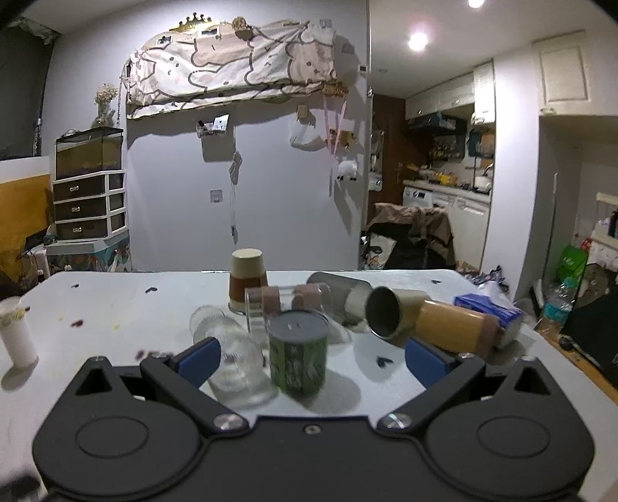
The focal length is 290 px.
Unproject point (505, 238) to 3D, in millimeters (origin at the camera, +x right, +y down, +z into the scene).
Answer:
(1259, -195, 1603)

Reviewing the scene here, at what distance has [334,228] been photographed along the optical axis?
1.305 m

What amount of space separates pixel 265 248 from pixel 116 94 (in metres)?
1.070

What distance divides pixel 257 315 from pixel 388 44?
214.2 cm

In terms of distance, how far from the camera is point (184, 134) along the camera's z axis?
1.078 m

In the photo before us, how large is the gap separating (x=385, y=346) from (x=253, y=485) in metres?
0.408

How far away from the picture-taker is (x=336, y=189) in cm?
124.5

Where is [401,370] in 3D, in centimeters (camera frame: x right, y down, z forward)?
(11.9, 14.1, 36.6)

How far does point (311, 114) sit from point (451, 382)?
1256 millimetres

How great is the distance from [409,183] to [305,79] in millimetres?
2332

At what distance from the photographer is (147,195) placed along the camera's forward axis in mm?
1149

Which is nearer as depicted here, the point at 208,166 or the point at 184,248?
the point at 208,166

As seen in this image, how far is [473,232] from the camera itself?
1.969 m

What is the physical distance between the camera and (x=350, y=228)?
4.310 ft

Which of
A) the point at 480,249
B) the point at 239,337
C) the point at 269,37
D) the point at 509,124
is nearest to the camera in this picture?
the point at 239,337

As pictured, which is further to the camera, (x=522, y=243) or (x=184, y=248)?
(x=522, y=243)

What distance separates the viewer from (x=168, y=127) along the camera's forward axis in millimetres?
1054

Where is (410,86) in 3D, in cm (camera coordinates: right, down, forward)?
(100.3, -191.4, 247.3)

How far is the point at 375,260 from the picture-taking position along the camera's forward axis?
52.72 inches

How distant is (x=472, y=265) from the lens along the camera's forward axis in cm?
200.6

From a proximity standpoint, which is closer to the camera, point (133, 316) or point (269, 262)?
point (133, 316)

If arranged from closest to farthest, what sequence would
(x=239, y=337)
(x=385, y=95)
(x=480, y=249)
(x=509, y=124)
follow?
(x=239, y=337) < (x=509, y=124) < (x=480, y=249) < (x=385, y=95)

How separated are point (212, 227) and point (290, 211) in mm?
366
